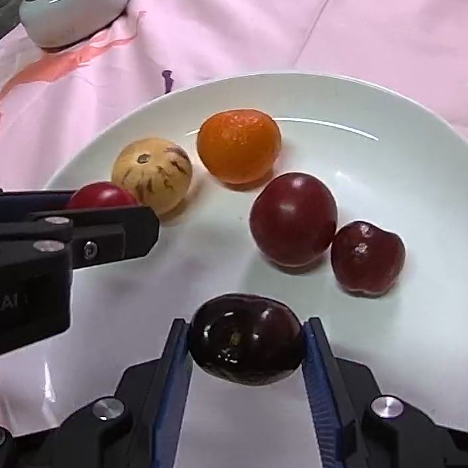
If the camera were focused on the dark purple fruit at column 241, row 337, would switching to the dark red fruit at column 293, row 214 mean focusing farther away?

yes

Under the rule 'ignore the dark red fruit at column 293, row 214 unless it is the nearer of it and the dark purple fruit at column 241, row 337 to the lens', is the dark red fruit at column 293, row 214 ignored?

yes

